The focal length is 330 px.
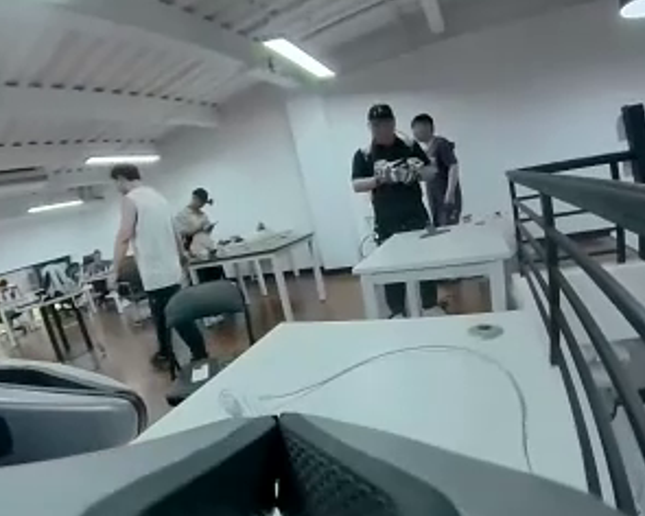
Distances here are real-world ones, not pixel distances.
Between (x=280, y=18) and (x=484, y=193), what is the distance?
9.194 feet

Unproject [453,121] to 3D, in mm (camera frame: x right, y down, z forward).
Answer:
(1479, -1507, 3430)

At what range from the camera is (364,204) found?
410.3cm

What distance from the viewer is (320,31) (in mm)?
3243

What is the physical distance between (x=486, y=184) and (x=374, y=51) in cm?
201.8

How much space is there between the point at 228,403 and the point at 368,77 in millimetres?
4064

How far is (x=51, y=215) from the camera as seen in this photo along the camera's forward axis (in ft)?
14.783

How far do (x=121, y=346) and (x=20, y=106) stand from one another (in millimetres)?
2882

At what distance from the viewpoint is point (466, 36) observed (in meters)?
3.090

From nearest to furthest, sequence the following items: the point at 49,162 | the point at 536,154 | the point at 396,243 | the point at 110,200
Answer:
the point at 396,243 → the point at 536,154 → the point at 49,162 → the point at 110,200

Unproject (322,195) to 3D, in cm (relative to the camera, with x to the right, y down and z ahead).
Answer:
(0.6, -81.9, 427.2)

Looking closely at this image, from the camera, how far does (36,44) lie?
183.7 centimetres

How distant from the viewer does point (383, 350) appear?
63.8 centimetres

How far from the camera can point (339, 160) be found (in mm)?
4072

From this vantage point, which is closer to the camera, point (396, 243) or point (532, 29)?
point (396, 243)

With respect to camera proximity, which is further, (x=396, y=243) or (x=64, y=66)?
(x=64, y=66)

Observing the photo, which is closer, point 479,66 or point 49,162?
point 479,66

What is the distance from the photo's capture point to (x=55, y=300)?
118.78 inches

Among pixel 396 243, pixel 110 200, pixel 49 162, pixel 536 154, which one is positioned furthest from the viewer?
pixel 110 200

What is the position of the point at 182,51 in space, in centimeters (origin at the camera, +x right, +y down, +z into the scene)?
(-119.2, -182.8, 244.0)

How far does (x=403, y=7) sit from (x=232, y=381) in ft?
12.958

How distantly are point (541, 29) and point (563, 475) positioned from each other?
4082 mm

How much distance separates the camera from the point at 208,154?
4779mm
